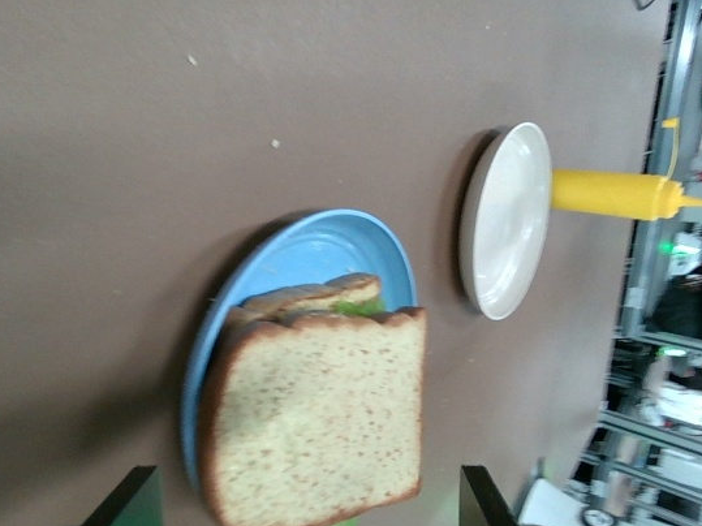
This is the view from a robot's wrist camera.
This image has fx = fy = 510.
1. quick check: the spot at (246, 175) or the spot at (173, 27) closer to cam?
The spot at (173, 27), I think.
2. Is the spot at (206, 106) less than 60 cm away from where the picture was taken?
Yes.
3. How far back from the lens is the spot at (164, 93) (cm)?
The spot at (164, 93) sits about 22.0 cm away.
